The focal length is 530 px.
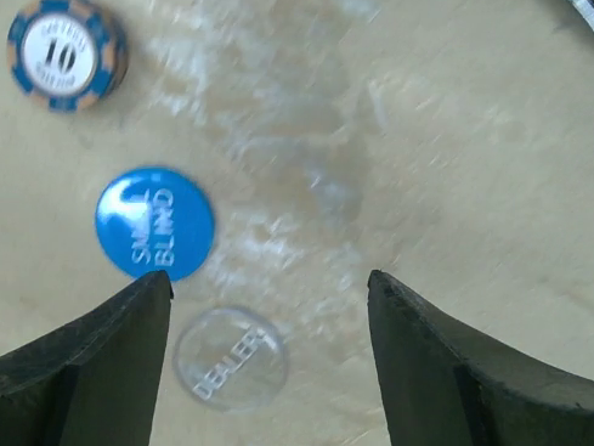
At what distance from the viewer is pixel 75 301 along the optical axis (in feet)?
0.768

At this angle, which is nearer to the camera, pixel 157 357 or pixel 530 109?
pixel 157 357

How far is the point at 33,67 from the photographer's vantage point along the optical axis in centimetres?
18.5

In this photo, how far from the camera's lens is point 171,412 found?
248 millimetres

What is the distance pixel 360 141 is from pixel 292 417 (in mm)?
130

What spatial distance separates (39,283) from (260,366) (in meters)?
0.107

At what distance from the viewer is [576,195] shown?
20.9 centimetres

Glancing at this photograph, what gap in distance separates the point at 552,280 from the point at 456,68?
0.095 meters

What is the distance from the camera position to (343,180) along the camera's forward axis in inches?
8.34

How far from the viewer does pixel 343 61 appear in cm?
19.9

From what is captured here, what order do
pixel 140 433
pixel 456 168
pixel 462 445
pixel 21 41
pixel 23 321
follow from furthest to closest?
1. pixel 23 321
2. pixel 456 168
3. pixel 21 41
4. pixel 140 433
5. pixel 462 445

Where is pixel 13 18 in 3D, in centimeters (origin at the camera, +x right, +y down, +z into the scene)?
(-11.1, -8.0, 20.0)

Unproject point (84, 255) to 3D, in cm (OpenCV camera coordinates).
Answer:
(-9.3, 1.4, 22.7)

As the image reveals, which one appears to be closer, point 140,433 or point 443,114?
point 140,433

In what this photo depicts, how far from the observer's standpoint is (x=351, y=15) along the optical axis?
0.636 feet

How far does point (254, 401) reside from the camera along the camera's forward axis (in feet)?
0.796

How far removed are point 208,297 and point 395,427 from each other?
0.128 m

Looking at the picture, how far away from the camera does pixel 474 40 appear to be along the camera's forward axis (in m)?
0.194

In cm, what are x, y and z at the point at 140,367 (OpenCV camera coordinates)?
(-3.3, 3.1, 11.0)

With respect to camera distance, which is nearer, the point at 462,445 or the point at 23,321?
the point at 462,445

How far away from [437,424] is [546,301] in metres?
0.152

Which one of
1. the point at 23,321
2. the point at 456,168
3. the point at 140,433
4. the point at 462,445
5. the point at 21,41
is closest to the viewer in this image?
the point at 462,445

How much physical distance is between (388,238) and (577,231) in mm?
74
